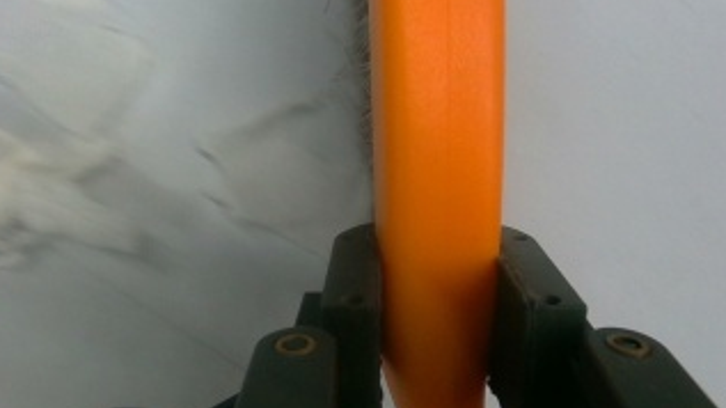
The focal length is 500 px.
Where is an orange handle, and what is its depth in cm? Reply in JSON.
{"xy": [436, 1], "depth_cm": 8.0}
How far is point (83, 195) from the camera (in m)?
0.136
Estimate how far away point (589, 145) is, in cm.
17.0
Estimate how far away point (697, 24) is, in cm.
17.5
